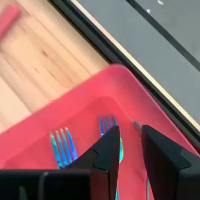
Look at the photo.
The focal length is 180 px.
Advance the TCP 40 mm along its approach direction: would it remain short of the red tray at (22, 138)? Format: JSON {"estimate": true}
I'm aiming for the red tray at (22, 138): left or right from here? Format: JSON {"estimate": "left"}
